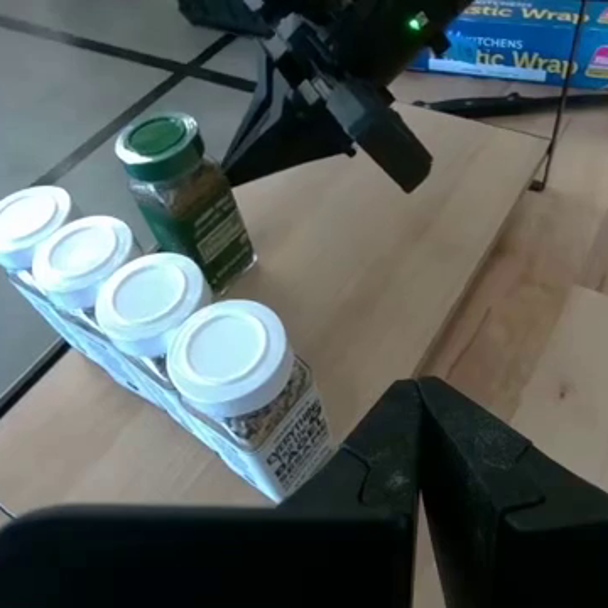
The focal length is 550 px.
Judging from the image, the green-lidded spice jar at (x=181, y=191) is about 111 mm long.
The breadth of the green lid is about 41 mm.
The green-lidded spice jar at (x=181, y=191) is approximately 50 mm in width.
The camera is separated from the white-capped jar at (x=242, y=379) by 191 mm.
